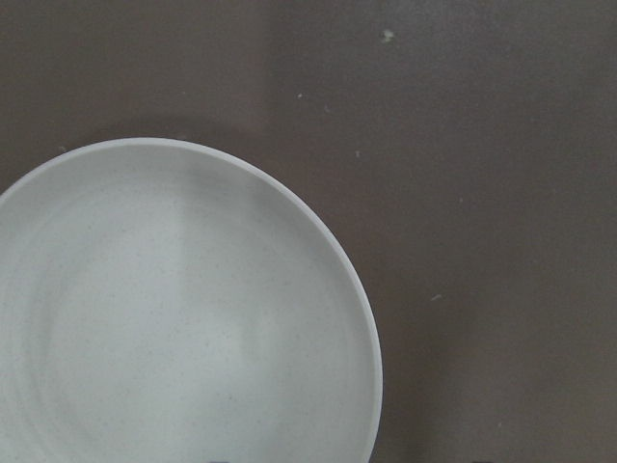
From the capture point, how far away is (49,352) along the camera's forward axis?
8.77 inches

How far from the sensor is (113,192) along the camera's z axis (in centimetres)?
20.7

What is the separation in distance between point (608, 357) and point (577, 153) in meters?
0.095

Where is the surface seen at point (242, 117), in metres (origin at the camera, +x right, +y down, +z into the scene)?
(-0.032, -0.054, 0.215)

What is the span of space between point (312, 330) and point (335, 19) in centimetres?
14.6

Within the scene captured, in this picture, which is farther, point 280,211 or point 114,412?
point 114,412

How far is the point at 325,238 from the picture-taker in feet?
0.639

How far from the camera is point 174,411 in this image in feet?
0.726

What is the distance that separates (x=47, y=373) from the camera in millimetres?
223

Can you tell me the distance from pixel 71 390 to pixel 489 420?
0.677ft

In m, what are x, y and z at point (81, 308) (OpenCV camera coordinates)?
(-0.114, 0.039, 0.222)

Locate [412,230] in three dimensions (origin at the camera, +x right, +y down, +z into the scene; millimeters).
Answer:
(49, 0, 210)

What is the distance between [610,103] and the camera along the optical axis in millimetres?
198

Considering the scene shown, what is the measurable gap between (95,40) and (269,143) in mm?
102

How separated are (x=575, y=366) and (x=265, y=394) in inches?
5.75

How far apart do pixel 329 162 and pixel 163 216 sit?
84 mm

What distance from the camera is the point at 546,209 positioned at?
20.3cm

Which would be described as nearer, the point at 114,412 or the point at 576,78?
the point at 576,78

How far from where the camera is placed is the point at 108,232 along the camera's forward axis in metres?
0.216

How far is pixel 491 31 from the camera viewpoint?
0.660 ft
